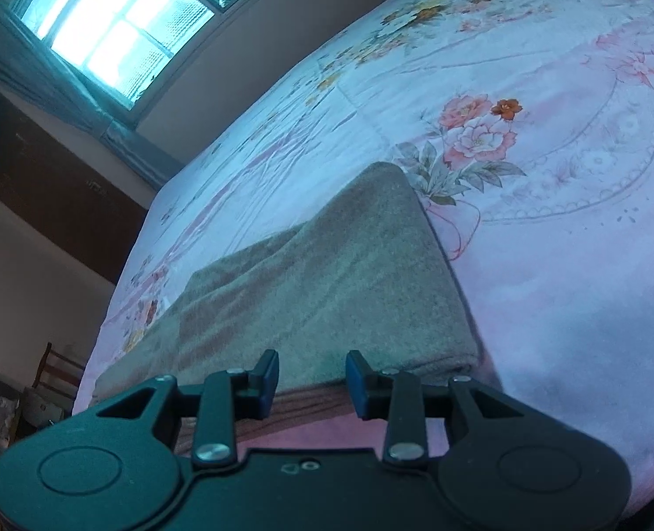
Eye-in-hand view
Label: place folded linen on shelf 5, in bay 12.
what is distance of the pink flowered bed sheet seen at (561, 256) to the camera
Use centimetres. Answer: 14.7
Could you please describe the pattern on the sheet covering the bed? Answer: It has a floral pattern with pink and orange flowers and grey-green leaves.
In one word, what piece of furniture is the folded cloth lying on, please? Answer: Bed
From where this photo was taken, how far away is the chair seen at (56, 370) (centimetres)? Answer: 149.7
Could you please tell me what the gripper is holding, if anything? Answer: Nothing, it is open and empty.
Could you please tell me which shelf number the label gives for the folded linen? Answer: Shelf 5
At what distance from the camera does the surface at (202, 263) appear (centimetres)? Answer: 49.7
